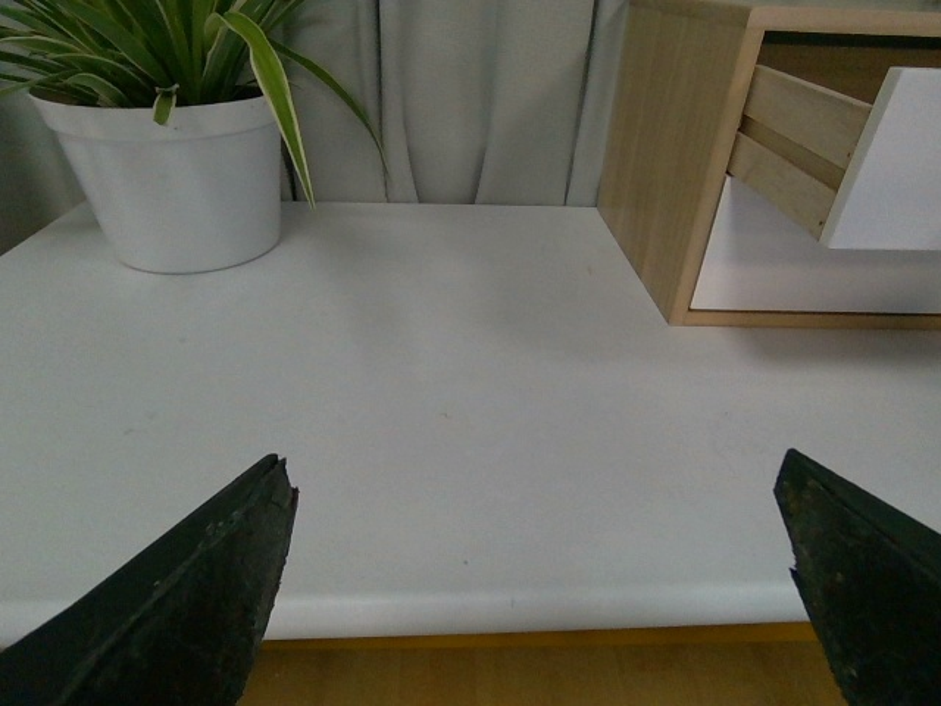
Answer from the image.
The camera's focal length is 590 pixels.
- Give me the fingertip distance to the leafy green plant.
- My estimate: 44.0 centimeters.
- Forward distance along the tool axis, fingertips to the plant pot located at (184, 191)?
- Approximately 37.2 centimeters.
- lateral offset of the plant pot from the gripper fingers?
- About 22.8 centimeters left.
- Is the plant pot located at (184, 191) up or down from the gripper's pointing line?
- The gripper should go down.
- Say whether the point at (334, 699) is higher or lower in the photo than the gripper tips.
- In the photo, the point at (334, 699) appears lower than the gripper tips.
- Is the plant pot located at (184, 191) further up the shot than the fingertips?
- Yes.
